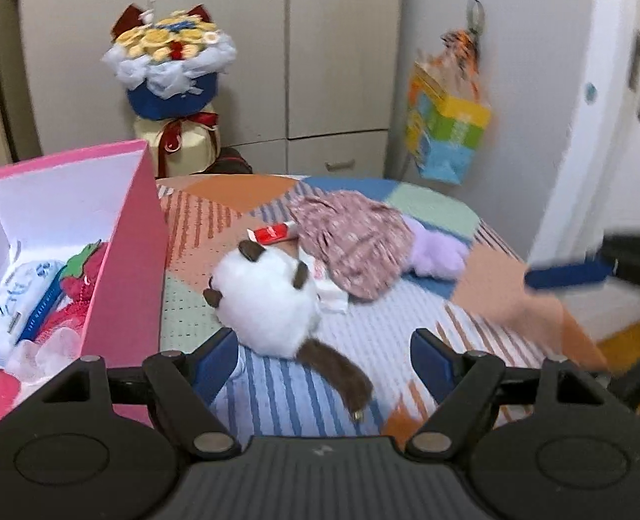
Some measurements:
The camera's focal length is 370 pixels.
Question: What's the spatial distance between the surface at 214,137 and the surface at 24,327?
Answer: 0.629 m.

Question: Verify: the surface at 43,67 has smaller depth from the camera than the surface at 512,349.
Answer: No.

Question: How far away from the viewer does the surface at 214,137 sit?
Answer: 0.767 m.

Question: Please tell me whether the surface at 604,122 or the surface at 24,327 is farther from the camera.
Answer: The surface at 604,122.

